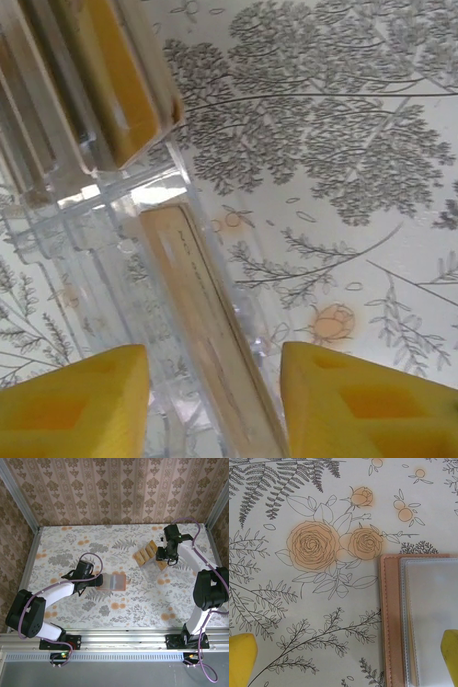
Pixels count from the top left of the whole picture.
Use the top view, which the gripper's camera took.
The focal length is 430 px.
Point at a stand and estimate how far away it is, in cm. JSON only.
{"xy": [91, 227], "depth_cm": 21.0}
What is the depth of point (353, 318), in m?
0.197
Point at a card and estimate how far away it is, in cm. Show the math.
Pixel: (198, 321)
Endpoints: (189, 347), (241, 327)
Size in pixels = √((241 - 189)² + (347 - 327)²) = 56 px
Real size ≈ 2.8 cm
Distance from the camera = focal length · real size / size in pixels = 430 · 2.8 / 56 = 21.5 cm
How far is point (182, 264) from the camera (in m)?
0.204
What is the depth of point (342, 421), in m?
0.061
